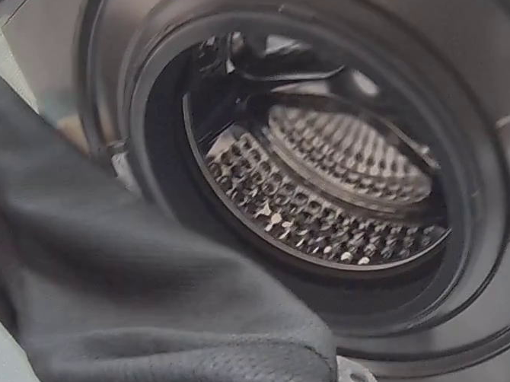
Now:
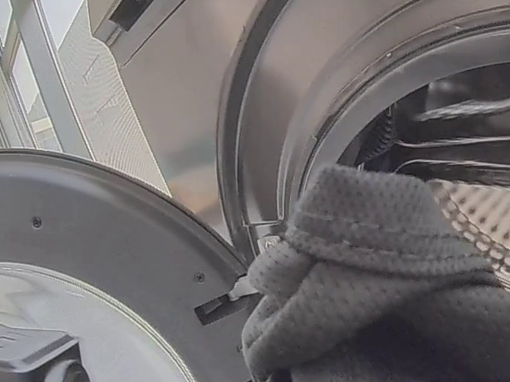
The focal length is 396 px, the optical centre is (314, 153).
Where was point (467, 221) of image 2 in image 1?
[311, 139]
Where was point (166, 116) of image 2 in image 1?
[38, 67]
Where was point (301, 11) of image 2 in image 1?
out of view
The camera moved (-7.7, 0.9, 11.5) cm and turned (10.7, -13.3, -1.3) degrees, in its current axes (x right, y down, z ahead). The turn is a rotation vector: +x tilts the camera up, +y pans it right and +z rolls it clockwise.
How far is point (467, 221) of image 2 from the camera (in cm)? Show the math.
Same point in image 1: (311, 139)
Lens distortion: too large to triangulate
Depth by eye: about 54.5 cm
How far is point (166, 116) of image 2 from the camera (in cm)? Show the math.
Same point in image 1: (38, 67)
Lens distortion: too large to triangulate
Depth by eye: about 32.0 cm
